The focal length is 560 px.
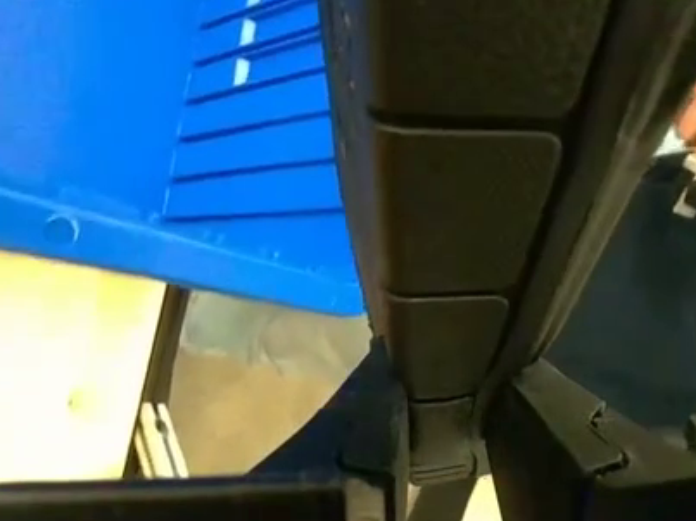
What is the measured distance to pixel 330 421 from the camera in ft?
0.230

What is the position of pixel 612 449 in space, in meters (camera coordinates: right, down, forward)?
(0.030, 0.022, 0.060)

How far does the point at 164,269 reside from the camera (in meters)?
0.228

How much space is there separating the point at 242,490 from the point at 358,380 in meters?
0.049

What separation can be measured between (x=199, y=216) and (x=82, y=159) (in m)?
0.082

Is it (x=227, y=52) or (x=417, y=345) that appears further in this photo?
(x=227, y=52)

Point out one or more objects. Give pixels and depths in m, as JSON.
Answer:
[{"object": "black slide", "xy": [470, 144], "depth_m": 0.054}]

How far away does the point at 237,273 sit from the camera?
25.0 centimetres

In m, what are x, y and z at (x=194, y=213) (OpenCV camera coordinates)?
(-0.104, -0.032, 0.397)

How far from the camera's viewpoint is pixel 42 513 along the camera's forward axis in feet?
0.119

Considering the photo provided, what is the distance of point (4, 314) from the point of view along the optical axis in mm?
357

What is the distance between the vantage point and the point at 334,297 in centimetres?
29.7

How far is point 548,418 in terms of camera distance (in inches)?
2.70

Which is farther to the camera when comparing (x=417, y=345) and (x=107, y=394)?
(x=107, y=394)

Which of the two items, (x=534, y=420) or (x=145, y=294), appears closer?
(x=534, y=420)

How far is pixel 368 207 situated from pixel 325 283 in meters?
0.229

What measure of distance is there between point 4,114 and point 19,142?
0.017 metres

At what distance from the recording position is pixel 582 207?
5.9 centimetres
